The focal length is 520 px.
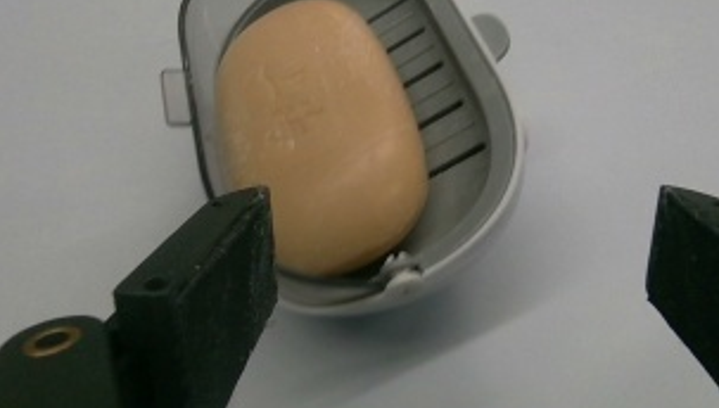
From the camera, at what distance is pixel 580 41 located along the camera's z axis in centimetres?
22.3

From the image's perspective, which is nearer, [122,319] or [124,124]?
[122,319]

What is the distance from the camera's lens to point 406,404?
0.149m

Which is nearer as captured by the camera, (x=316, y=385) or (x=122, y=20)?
(x=316, y=385)

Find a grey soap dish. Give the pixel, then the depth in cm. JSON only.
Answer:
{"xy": [475, 129], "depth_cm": 15.1}

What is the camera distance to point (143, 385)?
0.231ft

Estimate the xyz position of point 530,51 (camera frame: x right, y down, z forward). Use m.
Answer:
(0.076, -0.068, 0.221)

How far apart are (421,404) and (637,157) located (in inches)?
4.90

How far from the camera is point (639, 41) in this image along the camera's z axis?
22.2 cm

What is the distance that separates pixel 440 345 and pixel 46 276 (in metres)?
0.128

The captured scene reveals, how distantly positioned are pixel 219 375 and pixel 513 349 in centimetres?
10.5

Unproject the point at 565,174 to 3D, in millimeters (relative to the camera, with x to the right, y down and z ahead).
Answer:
(78, -11, 187)

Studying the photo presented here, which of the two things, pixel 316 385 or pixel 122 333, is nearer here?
pixel 122 333

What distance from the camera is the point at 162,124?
0.206 meters

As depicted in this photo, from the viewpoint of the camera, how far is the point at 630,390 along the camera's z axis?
0.485 feet

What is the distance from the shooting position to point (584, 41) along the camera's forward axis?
22.3 cm

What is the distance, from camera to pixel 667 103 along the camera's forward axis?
20.3 centimetres

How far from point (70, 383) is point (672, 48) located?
0.253 metres
